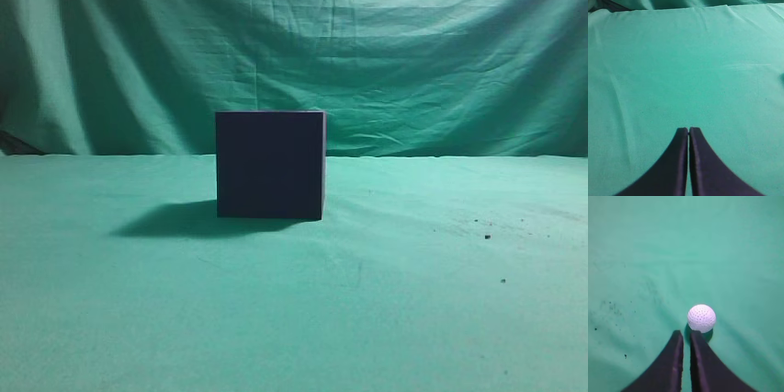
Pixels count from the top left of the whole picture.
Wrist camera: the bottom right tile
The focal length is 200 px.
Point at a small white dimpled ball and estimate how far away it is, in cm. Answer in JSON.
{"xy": [701, 318], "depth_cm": 26.9}
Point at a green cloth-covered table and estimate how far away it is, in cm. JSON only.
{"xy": [751, 258], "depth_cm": 36.3}
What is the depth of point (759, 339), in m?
0.28
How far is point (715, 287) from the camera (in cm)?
33.6
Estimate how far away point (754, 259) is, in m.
0.36
